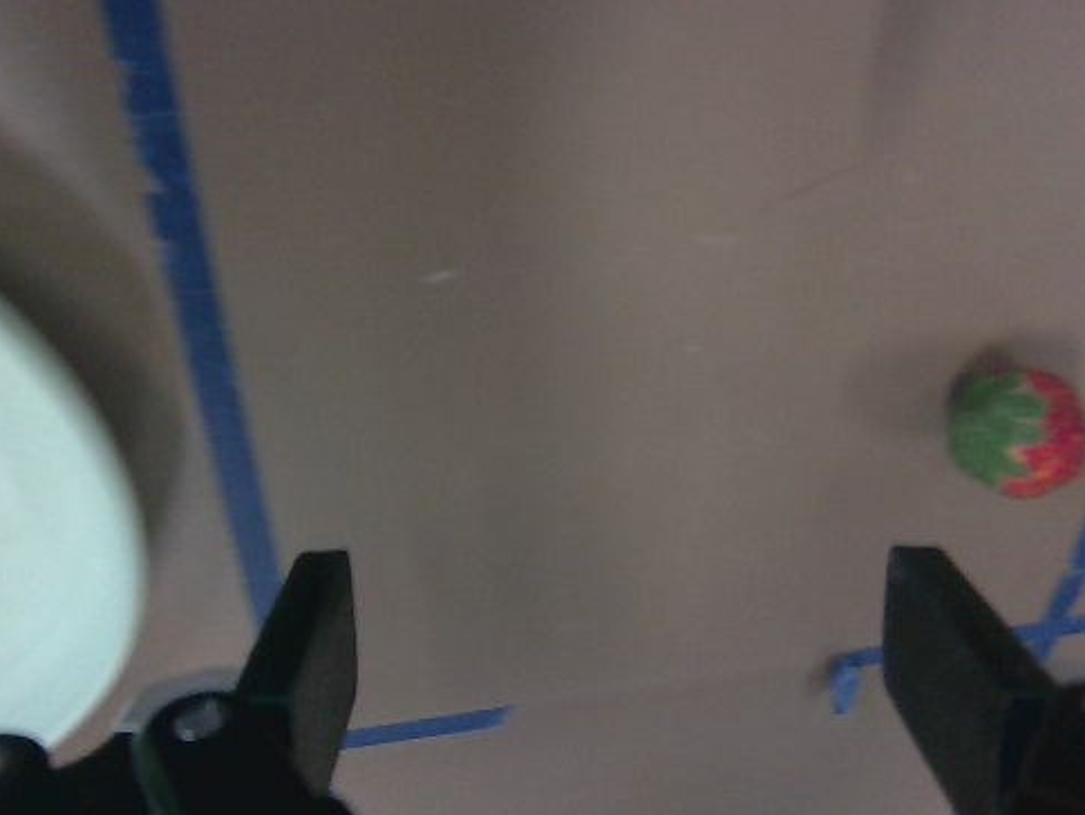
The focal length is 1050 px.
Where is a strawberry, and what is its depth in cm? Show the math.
Location: (1021, 435)
Endpoints: (1019, 368), (1019, 495)
Apparent size = 495 - 368 = 127 px
Actual size: about 3.0 cm
Distance from the camera = focal length * actual size / apparent size = 1050 * 3.0 / 127 = 24.8 cm
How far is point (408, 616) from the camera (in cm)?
28.3
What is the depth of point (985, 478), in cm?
25.0
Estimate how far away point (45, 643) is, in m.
0.246
